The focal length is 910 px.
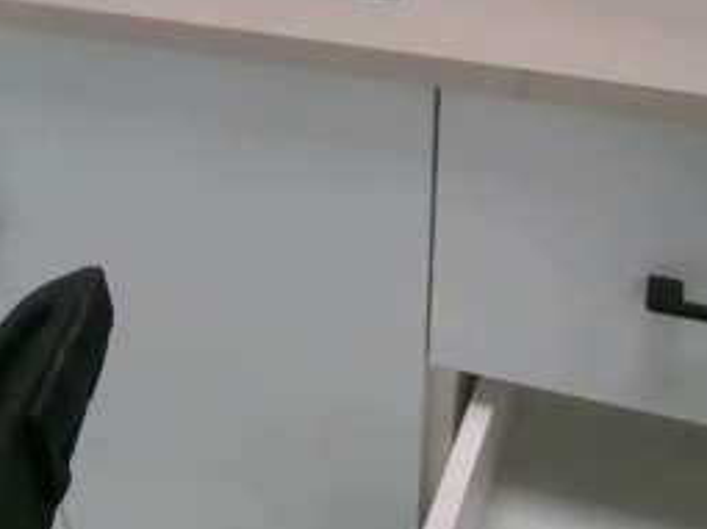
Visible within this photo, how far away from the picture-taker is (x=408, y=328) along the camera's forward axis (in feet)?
2.064

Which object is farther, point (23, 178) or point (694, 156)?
point (23, 178)

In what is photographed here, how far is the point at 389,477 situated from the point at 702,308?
0.306 metres

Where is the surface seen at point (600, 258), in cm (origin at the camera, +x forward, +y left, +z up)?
(54.8, -14.9, 0.3)

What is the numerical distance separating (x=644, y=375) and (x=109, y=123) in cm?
38.6

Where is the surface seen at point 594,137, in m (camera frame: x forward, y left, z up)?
(0.504, -0.132, 0.069)

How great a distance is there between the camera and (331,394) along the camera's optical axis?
2.266 feet

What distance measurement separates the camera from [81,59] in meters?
0.585

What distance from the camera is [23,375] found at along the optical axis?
0.108 m

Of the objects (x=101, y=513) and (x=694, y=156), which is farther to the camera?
(x=101, y=513)

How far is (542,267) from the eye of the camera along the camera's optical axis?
56.6cm

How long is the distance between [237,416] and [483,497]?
21.0 cm

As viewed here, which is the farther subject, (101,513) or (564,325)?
(101,513)

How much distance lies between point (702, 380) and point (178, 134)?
1.218ft

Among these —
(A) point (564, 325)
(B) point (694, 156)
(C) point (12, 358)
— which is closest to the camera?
(C) point (12, 358)

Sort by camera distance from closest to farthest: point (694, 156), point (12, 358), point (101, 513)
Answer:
point (12, 358), point (694, 156), point (101, 513)

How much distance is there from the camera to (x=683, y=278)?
537mm

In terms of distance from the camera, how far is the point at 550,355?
0.603 metres

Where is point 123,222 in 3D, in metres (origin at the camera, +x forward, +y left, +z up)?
(0.657, 0.163, 0.028)

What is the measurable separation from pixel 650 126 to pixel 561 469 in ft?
1.251

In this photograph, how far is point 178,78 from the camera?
57.0 cm

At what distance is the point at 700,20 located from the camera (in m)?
0.530

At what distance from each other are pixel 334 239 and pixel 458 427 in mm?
199
